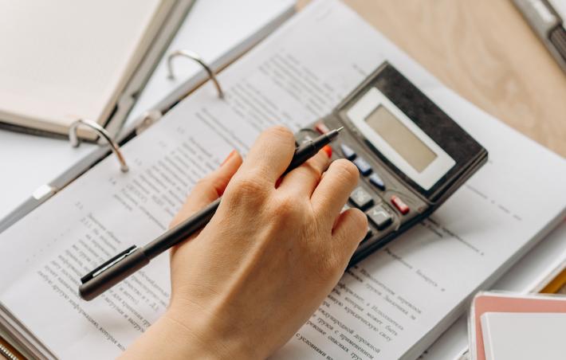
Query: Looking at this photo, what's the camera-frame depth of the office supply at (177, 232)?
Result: Looks like 41.5 cm.
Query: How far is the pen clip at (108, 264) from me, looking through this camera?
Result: The depth is 41.9 cm.
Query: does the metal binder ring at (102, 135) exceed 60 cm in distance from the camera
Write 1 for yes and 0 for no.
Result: 0
